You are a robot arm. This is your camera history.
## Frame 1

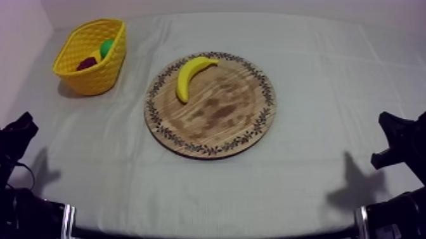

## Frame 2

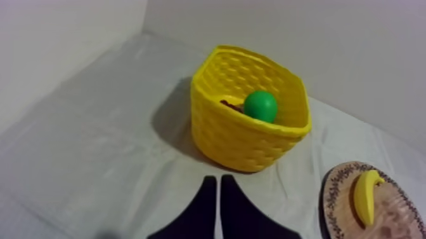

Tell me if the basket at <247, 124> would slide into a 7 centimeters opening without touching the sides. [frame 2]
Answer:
No.
